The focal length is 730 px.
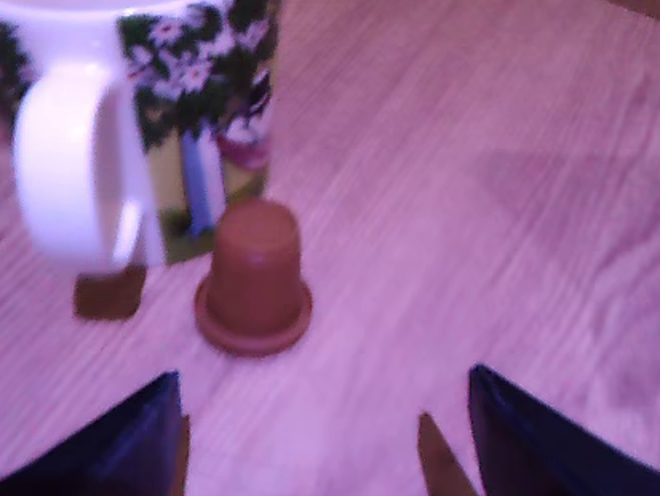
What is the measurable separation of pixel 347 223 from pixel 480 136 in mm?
63

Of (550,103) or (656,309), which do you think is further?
(550,103)

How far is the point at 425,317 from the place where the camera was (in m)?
0.188

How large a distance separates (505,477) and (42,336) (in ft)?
0.388

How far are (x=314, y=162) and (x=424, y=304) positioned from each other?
6.6 centimetres

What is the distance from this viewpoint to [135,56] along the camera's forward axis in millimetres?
147

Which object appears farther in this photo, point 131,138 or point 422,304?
point 422,304

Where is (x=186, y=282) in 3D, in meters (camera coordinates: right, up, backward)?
(-0.039, -0.009, -0.193)

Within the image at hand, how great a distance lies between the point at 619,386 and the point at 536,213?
60 mm

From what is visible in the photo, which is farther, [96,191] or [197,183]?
[197,183]

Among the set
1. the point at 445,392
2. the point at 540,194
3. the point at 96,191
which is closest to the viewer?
the point at 96,191

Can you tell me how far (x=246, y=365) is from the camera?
0.175 meters

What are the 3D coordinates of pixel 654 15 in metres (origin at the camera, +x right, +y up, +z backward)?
(0.136, 0.098, -0.313)

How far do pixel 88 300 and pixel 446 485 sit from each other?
100 mm

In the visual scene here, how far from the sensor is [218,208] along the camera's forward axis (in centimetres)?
19.0

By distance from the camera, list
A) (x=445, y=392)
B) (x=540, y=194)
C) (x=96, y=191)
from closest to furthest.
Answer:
(x=96, y=191) → (x=445, y=392) → (x=540, y=194)

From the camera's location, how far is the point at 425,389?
0.566 feet

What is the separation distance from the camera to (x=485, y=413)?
12.0 cm

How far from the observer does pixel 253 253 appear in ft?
0.521

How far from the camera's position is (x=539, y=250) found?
20.8cm

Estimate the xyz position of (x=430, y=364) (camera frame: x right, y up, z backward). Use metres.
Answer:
(0.024, -0.028, -0.178)

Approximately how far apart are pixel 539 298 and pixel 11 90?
5.46 inches

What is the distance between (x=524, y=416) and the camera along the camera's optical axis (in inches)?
4.35
